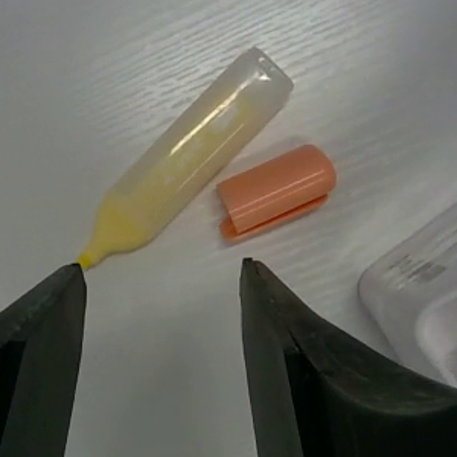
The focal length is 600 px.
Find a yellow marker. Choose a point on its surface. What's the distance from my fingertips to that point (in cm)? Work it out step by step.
Where the fingertips would meet: at (161, 278), depth ≈ 14.9 cm
Yellow marker: at (252, 89), depth ≈ 21.3 cm
Ahead = object depth - fingertip depth = 21.3 - 14.9 = 6.4 cm
Right of the fingertips ≈ 3.0 cm
Down from the fingertips ≈ -5.9 cm
Straight-line distance = √(ahead² + right² + down²) = √(6.4² + 3.0² + (-5.9)²) = 9.2 cm
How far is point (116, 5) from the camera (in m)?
0.226
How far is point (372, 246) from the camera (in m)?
0.224
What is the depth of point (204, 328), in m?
0.227
